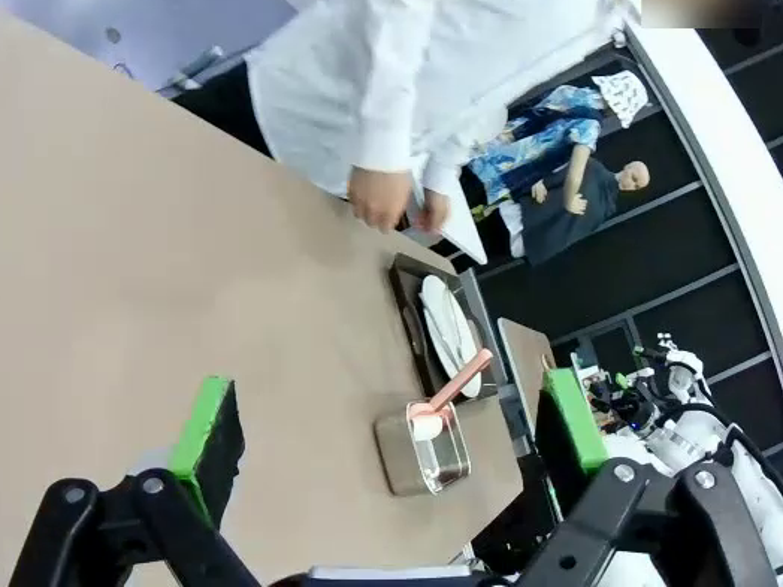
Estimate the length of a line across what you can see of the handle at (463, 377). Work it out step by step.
Real size ≈ 11.2 cm
Edge pixels: (432, 409), (490, 351)
Size in the image = √((490 - 432)² + (409 - 351)²) = 82 px
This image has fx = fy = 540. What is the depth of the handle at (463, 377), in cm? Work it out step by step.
Depth = focal length × real size / size in the image = 540 × 11.2 / 82 = 73.8 cm
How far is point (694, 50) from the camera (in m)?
2.93
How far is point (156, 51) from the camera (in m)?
1.97
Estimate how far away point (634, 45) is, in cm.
314.5
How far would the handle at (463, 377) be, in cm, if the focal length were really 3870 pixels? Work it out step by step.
Depth = focal length × real size / size in the image = 3870 × 11.2 / 82 = 528.6 cm
